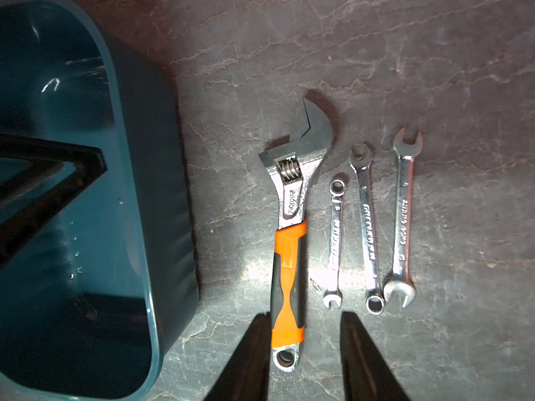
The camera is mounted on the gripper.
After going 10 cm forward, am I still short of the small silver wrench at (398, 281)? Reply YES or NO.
NO

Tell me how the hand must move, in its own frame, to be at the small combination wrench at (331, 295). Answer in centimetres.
The TCP reaches the small combination wrench at (331, 295) after a tool-frame translation of 2.2 cm right, 6.9 cm down and 7.7 cm forward.

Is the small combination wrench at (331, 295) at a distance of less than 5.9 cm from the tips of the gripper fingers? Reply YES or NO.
NO

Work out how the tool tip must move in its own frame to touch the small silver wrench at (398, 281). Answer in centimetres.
Using the gripper's own axes, the move from the fingertips to the small silver wrench at (398, 281) is 7.0 cm right, 4.8 cm down and 7.1 cm forward.

